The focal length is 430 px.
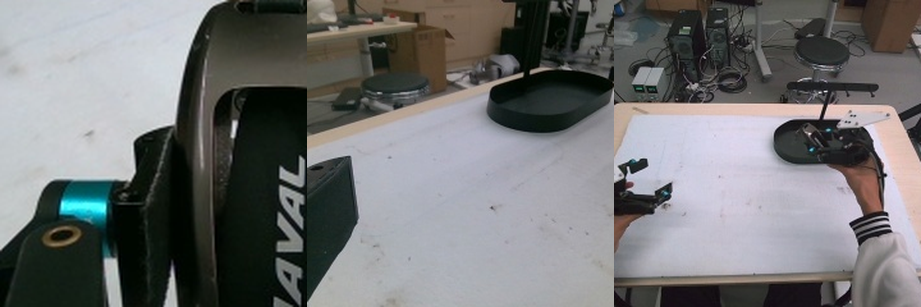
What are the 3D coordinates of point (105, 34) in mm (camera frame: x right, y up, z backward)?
(-51, 130, -479)

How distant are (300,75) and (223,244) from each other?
1.36 inches

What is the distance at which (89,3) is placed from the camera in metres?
0.530

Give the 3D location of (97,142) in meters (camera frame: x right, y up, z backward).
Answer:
(-0.044, 0.009, -0.364)

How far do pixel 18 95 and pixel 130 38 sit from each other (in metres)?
0.133

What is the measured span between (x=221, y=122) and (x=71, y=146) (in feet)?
0.967

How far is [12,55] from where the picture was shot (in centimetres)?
46.1

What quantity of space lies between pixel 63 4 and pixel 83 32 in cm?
7.2

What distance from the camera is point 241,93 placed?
79mm

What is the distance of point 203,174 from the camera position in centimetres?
7.4

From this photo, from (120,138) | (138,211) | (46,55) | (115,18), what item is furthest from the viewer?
(115,18)

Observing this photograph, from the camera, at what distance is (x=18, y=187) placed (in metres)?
0.338

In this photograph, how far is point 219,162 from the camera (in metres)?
0.077

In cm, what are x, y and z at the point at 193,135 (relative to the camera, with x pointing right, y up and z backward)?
(0.7, 0.3, -7.7)

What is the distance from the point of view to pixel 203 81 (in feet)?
0.263

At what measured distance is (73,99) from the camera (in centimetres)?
40.6

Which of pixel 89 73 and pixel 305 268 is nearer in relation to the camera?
pixel 305 268

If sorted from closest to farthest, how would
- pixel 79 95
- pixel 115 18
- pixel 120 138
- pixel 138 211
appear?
pixel 138 211 < pixel 120 138 < pixel 79 95 < pixel 115 18

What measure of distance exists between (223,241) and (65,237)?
0.089 ft

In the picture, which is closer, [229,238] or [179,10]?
[229,238]

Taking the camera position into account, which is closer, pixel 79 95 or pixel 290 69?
pixel 290 69

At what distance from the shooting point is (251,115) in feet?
0.258

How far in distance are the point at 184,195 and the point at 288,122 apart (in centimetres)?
2.3
